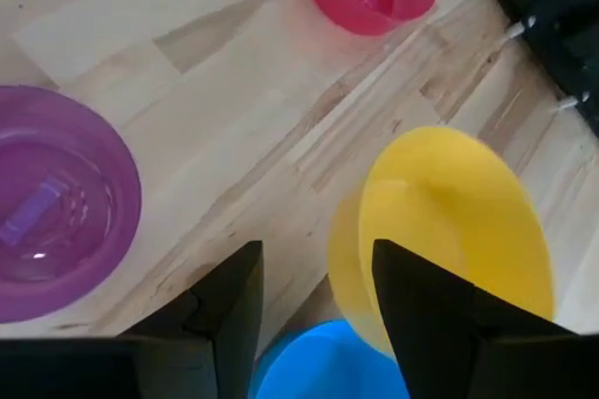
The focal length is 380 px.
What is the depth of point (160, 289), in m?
0.25
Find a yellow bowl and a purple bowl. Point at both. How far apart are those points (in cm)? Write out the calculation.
Yellow bowl: at (440, 201), depth ≈ 21.1 cm
Purple bowl: at (25, 183), depth ≈ 22.5 cm
Gap in the image plane ≈ 24.1 cm
Depth gap = 22.5 - 21.1 = 1.4 cm
Total distance = sqrt(gap in the image plane^2 + depth gap^2) = sqrt(24.1^2 + 1.4^2) = 24.1 cm
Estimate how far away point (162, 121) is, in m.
0.27
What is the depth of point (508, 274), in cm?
19.4
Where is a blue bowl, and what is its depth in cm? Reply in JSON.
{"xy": [321, 364], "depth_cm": 27.9}
